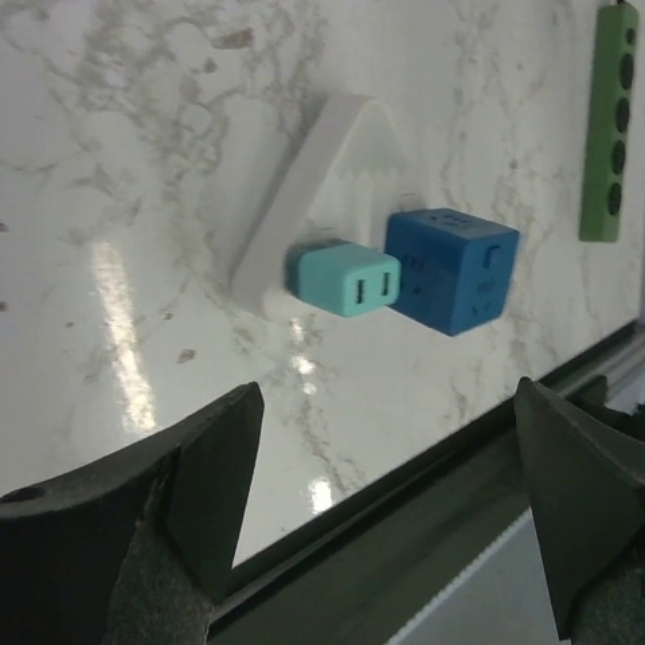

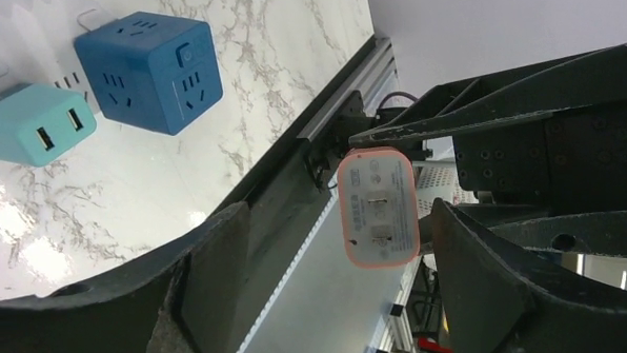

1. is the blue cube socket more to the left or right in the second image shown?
left
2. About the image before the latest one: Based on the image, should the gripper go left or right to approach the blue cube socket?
right
